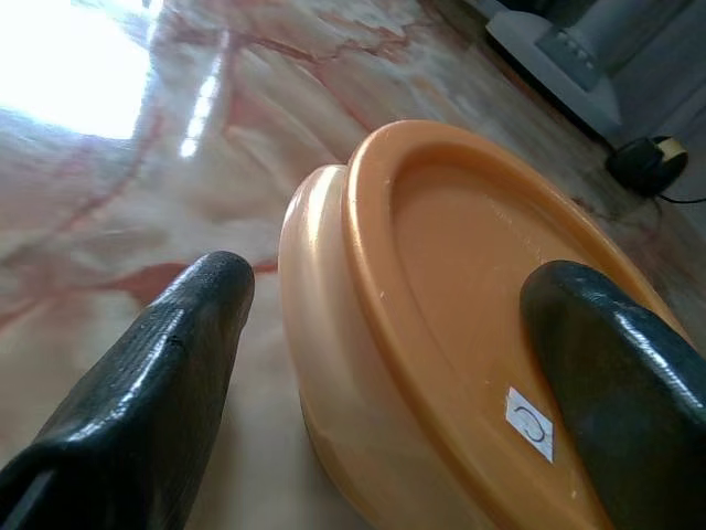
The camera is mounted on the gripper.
- Of the point at (549, 52) and the point at (88, 150), which is a longer way from the camera?
= point at (549, 52)
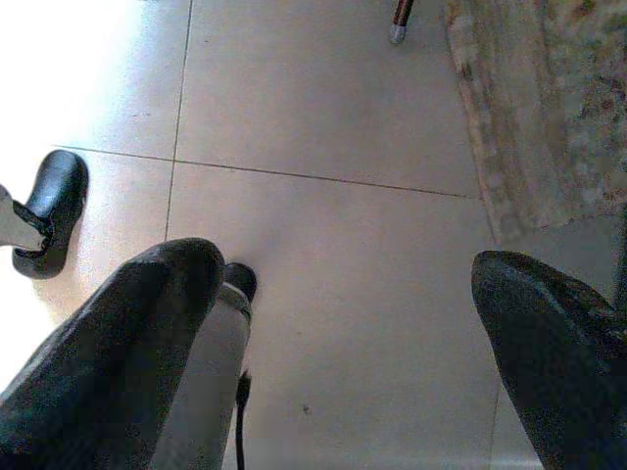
- Of the point at (602, 18) and the point at (137, 301), which is a longer way from the camera?
= point at (602, 18)
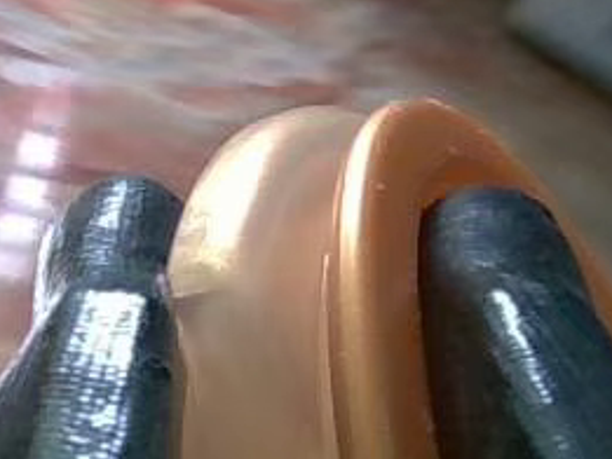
- Of the point at (66, 90) and the point at (15, 195), which is a longer way from the camera?
= point at (66, 90)
